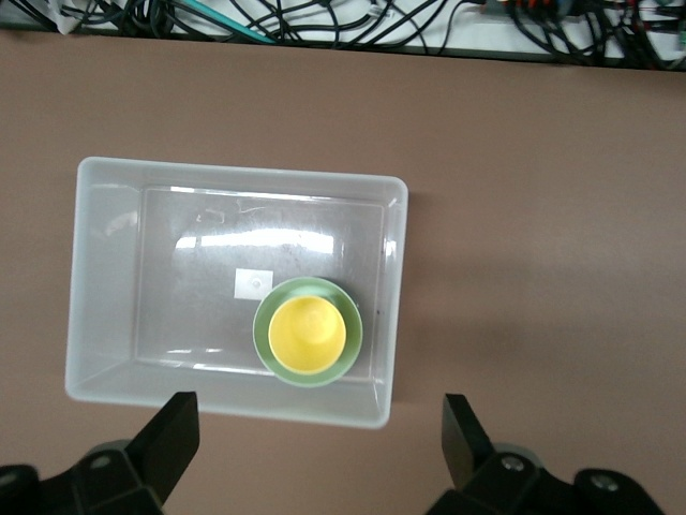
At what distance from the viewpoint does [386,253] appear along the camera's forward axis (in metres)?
0.494

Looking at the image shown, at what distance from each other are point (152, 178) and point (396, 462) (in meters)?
0.438

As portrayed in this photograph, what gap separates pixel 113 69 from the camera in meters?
0.499

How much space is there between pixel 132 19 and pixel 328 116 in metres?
0.263

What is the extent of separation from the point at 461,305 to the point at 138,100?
460 mm

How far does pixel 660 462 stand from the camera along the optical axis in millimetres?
489

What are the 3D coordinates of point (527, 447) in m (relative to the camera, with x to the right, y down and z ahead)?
(0.217, 0.222, 0.493)

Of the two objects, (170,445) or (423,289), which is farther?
(423,289)

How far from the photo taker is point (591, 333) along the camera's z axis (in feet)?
1.601

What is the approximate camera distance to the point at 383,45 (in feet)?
1.609

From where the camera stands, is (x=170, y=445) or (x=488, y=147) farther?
(x=488, y=147)

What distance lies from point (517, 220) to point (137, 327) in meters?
0.475

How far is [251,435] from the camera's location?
506 mm

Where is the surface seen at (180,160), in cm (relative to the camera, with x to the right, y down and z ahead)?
(-20.0, -12.3, 49.9)

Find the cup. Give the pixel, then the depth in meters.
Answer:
[306, 329], 0.437 meters

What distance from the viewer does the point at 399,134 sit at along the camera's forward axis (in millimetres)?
490

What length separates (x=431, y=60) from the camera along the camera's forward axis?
48.7 centimetres

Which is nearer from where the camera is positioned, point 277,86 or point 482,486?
point 482,486
